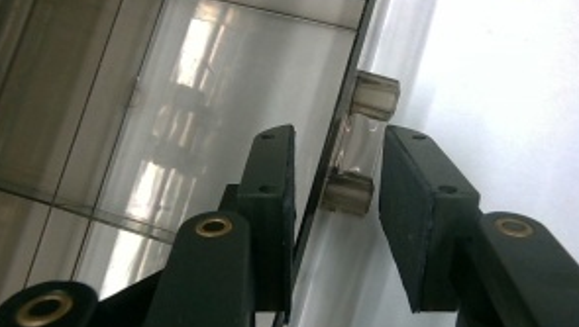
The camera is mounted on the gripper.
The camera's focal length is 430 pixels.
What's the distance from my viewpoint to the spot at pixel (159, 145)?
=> 0.135m
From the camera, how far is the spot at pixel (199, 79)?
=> 0.136m
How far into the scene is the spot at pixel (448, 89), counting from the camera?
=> 0.120m
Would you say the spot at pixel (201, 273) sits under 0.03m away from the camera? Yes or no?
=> no
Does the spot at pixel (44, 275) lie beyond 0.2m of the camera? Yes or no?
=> no
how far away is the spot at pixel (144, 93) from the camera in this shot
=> 0.139m
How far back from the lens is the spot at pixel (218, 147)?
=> 0.131m
